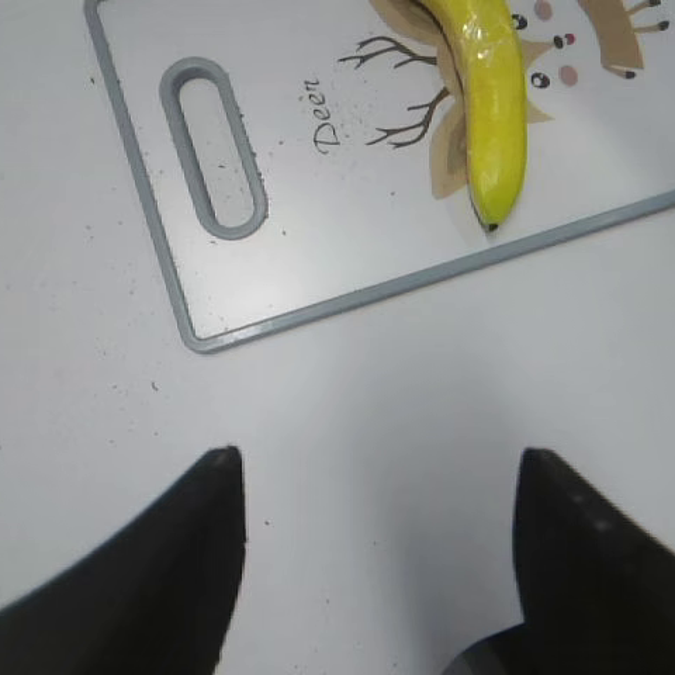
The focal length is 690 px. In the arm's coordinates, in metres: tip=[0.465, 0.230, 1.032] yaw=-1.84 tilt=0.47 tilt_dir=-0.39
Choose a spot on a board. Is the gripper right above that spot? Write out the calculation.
Board: at (168, 266)
Where the gripper would land: (343, 427)
Offset right in the picture ≈ -0.098 m
Offset up in the picture ≈ 0.087 m
Picture right, in the arm's axes = (cos(yaw), sin(yaw)) = (cos(-1.84), sin(-1.84)) = (-0.266, -0.964)
Picture up, in the arm's axes = (-sin(yaw), cos(yaw)) = (0.964, -0.266)
Move = offset right × picture right + offset up × picture up = -0.098 × (-0.266, -0.964) + 0.087 × (0.964, -0.266) = (0.110, 0.071) m
Goal = tip + move = (0.465, 0.230) + (0.110, 0.071) = (0.575, 0.301) m
Length of the move = √(0.110² + 0.071²) = 0.131 m
Lined up (within 0.02 m)? 0.131 ≥ 0.02, so no
